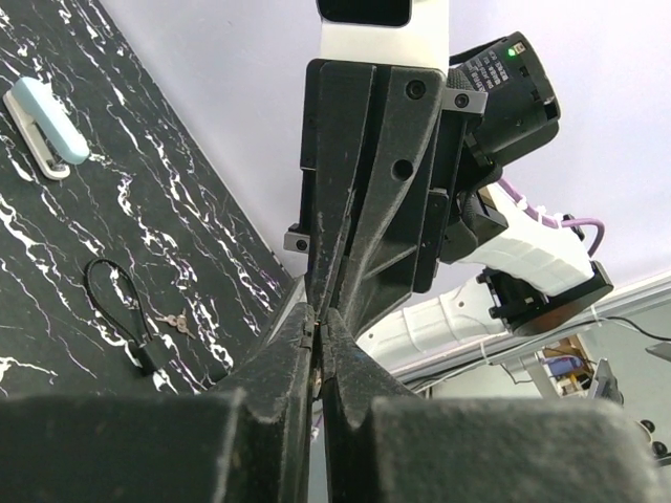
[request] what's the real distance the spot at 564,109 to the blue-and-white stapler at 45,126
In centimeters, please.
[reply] 69.3 centimetres
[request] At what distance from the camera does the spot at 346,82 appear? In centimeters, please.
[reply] 18.4 centimetres
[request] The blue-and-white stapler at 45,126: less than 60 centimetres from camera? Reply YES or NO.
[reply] YES
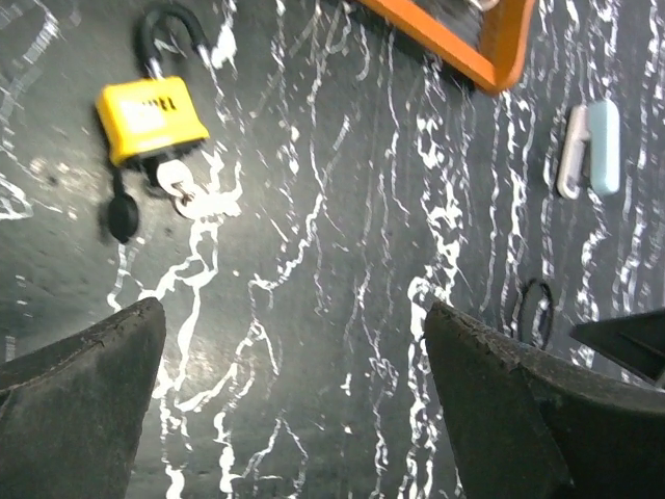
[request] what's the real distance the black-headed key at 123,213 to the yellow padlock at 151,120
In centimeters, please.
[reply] 4.9 centimetres
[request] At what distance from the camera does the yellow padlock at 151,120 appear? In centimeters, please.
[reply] 21.8 centimetres
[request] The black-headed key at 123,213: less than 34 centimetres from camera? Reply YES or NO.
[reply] YES
